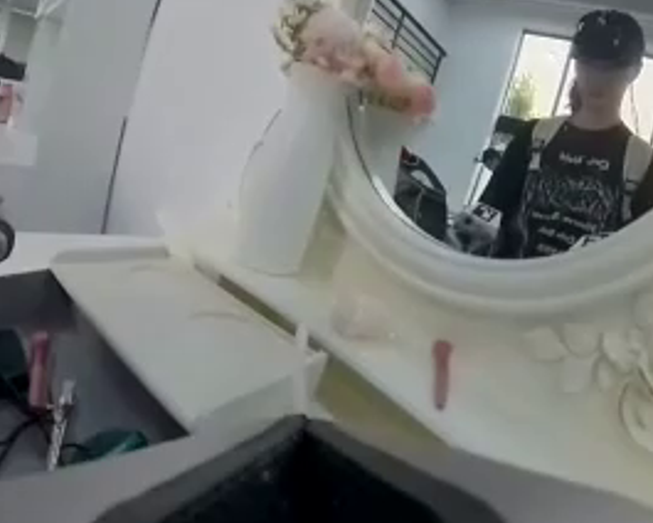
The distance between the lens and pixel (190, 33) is 0.743 m.
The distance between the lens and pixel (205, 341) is 0.289 m.
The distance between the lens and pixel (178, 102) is 0.764 m.
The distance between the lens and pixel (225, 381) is 0.251 m.
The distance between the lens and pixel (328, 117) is 0.387 m.
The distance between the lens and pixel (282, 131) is 0.393 m.
